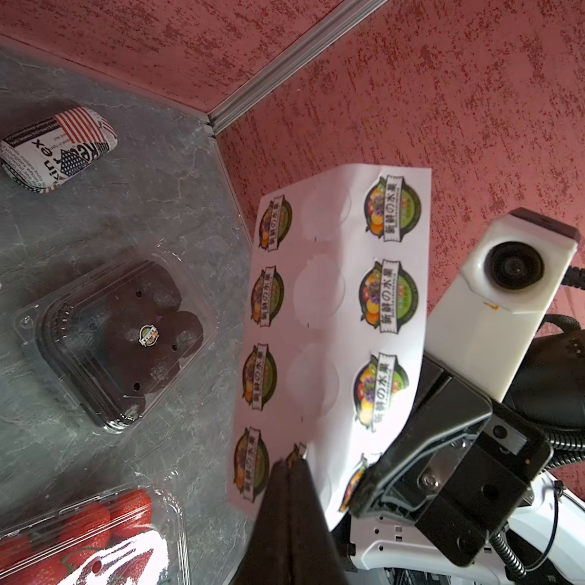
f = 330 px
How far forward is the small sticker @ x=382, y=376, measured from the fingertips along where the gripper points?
10 mm
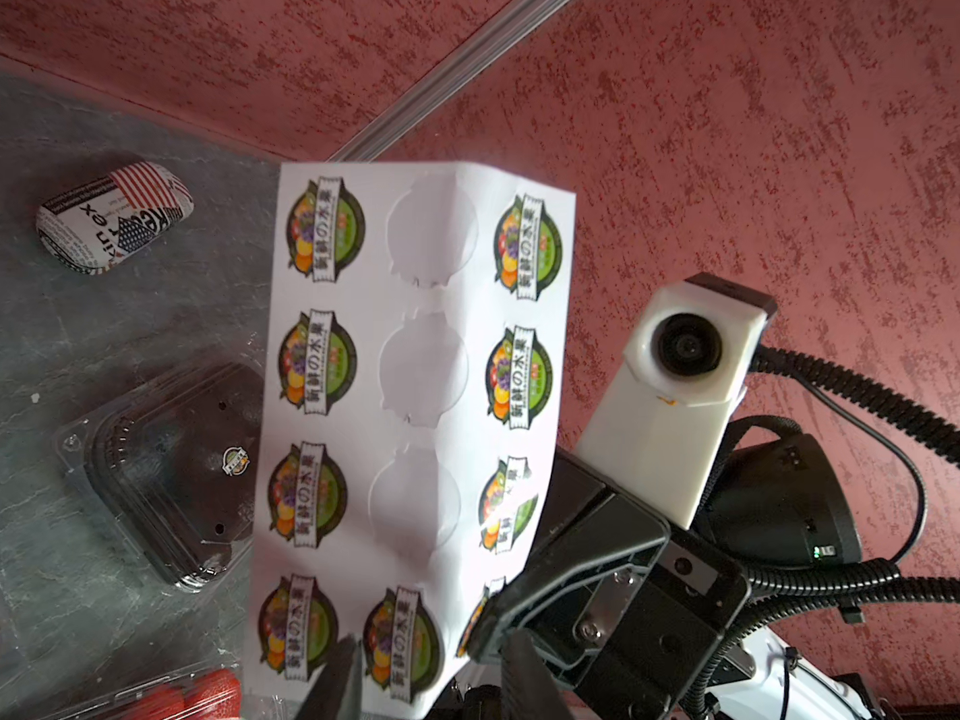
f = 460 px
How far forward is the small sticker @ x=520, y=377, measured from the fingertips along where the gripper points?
31 mm
